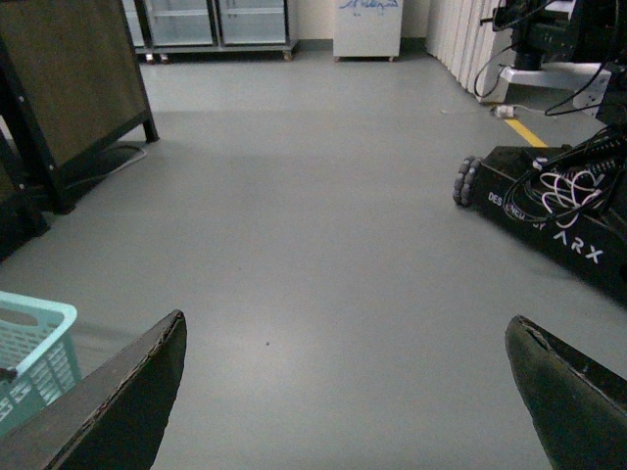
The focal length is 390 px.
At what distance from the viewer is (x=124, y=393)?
0.072 meters

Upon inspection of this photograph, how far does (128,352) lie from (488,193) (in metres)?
1.115

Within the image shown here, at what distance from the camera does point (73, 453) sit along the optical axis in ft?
0.197

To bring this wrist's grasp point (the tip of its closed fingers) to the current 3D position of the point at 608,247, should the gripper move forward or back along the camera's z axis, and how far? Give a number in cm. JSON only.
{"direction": "forward", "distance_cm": 67.4}

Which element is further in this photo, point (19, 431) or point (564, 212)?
point (564, 212)

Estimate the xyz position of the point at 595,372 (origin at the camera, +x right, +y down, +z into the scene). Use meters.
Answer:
(0.055, 0.026, 0.076)

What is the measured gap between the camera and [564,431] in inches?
3.13

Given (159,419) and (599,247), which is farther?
(599,247)

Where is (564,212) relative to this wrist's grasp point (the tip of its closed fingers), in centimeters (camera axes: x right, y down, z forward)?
(54.1, -8.1, 74.5)

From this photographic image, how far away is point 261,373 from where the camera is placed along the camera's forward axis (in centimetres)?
73.2

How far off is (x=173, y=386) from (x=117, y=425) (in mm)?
21

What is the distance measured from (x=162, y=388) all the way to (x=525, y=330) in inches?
3.33

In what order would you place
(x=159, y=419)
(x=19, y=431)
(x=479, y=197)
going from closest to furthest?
(x=19, y=431) → (x=159, y=419) → (x=479, y=197)

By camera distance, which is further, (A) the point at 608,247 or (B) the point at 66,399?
(A) the point at 608,247

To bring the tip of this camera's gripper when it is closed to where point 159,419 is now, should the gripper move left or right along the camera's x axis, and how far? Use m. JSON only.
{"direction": "left", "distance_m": 0.042}

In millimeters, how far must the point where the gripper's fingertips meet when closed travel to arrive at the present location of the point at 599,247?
902

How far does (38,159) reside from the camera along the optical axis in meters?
1.151

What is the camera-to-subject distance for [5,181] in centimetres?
104.9

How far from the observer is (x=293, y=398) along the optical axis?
0.677 meters

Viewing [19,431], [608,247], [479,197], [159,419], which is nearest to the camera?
[19,431]

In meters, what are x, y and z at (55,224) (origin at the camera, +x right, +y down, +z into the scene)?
(-0.802, -0.047, 1.200)

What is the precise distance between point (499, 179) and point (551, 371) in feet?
3.415

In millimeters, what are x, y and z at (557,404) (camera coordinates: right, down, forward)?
(51, 35, 81)

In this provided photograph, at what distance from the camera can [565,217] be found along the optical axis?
0.851 m

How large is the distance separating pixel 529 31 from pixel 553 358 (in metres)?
1.083

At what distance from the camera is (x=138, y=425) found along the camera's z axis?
0.252 feet
